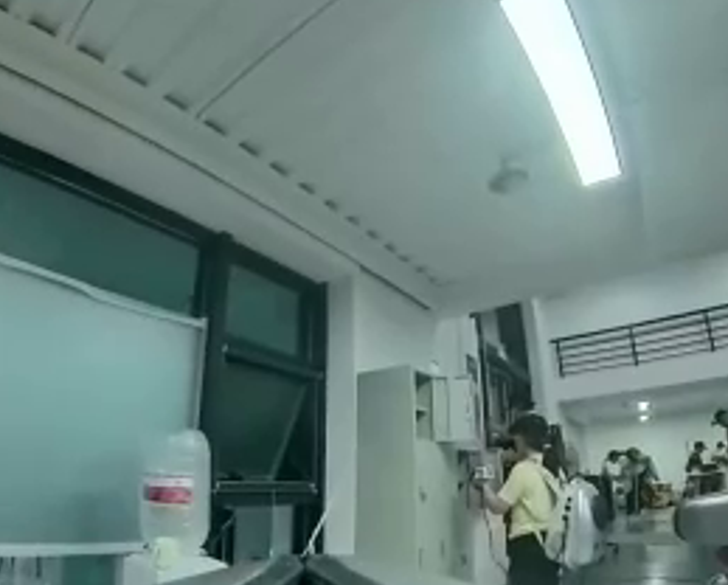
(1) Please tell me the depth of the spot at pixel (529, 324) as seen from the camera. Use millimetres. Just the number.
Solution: 8142
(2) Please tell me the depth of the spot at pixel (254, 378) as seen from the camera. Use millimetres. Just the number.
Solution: 2443
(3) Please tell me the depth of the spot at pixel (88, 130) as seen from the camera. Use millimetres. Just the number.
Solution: 1600
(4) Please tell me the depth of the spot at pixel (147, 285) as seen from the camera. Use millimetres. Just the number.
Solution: 2090
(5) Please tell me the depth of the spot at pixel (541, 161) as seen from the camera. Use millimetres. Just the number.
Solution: 2442
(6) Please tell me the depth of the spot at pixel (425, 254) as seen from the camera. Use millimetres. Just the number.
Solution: 3392
